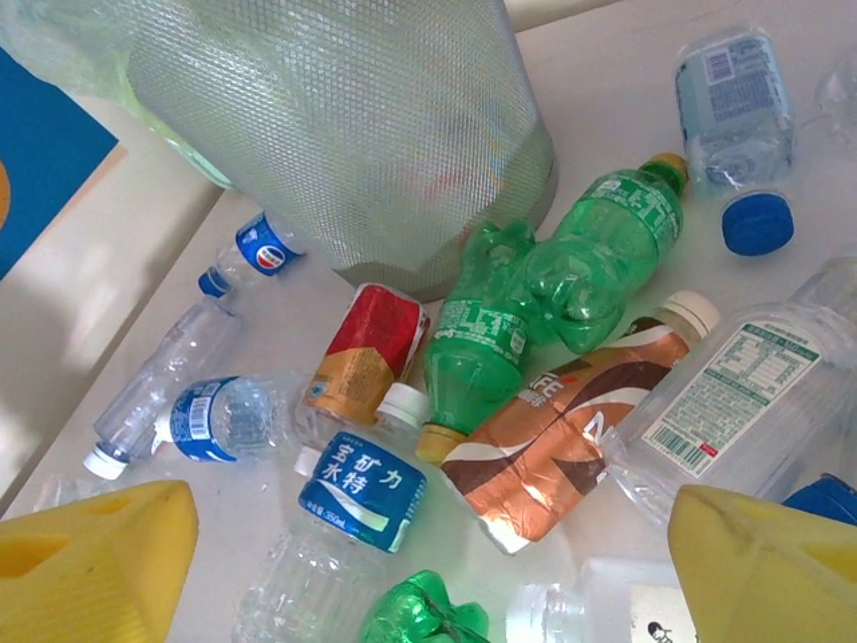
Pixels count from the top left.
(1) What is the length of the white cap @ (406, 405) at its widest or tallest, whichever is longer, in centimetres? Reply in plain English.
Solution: Estimated 3 cm.
